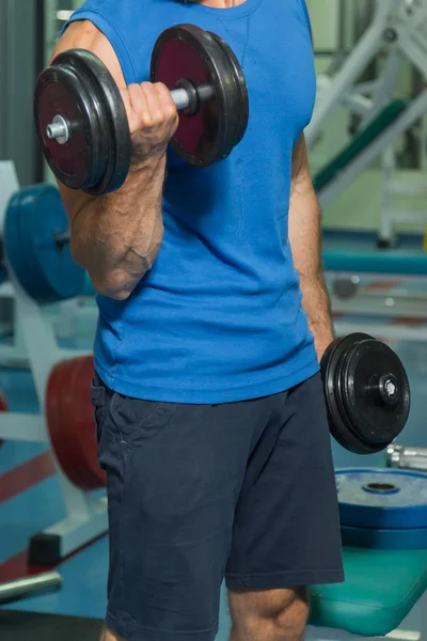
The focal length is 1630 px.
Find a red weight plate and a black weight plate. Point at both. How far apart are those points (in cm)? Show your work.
Red weight plate: at (205, 74), depth ≈ 250.7 cm
Black weight plate: at (88, 121), depth ≈ 240.8 cm
Difference across the image ≈ 19.3 cm
Depth difference = 250.7 − 240.8 = 9.9 cm
Total distance = √(difference across the image² + depth difference²) = √(19.3² + 9.9²) = 21.7 cm
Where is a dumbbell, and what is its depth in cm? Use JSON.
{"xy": [104, 121], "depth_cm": 241.3}
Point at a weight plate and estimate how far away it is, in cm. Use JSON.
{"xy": [108, 123], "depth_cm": 241.5}
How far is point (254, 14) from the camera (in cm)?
271.7
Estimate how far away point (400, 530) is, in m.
3.16
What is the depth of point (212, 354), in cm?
263.3
